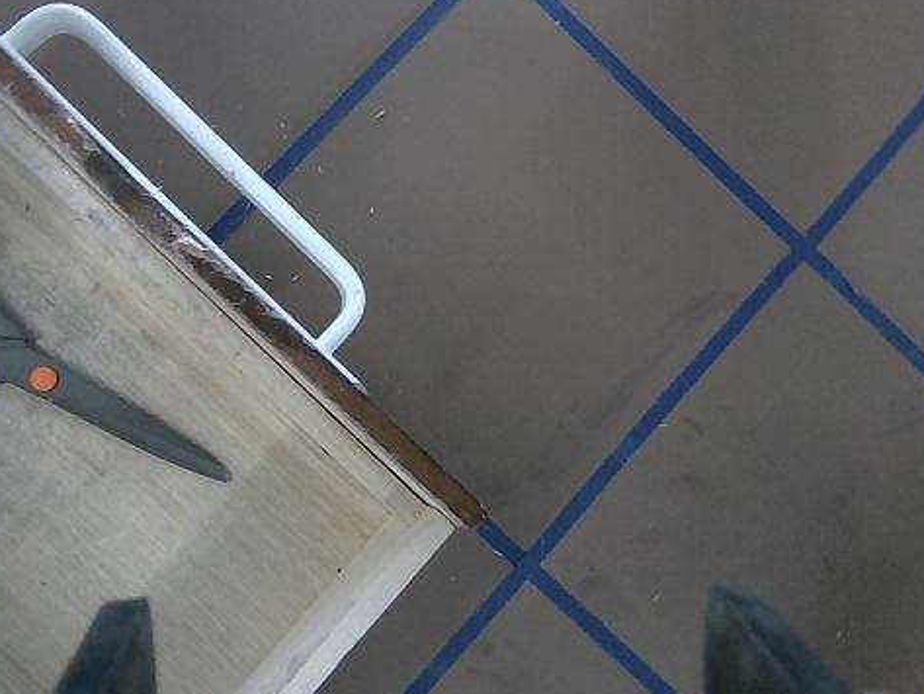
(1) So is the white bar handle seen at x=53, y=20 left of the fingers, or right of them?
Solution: left
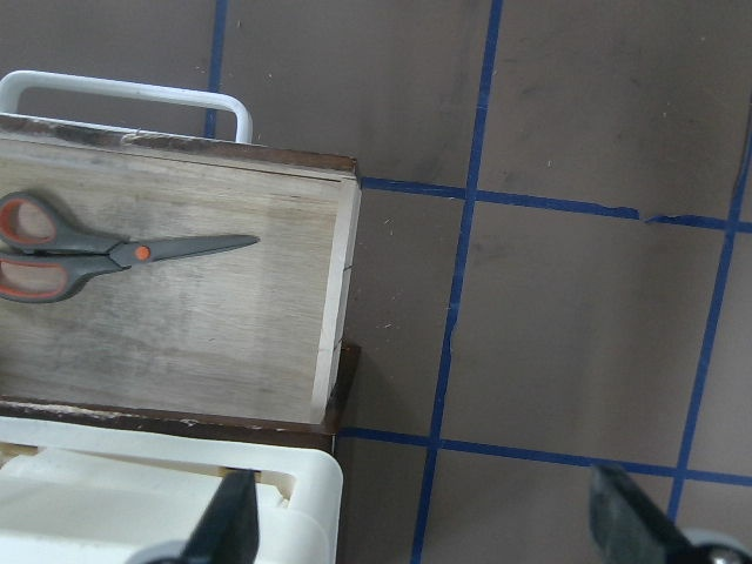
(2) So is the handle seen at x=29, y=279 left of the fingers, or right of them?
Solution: left
